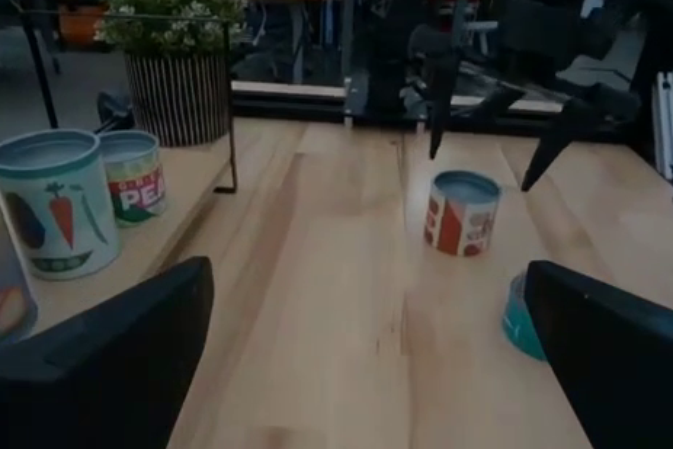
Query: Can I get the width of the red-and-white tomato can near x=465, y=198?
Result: about 5.7 cm
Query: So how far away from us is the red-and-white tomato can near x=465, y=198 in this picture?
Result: about 42.9 cm
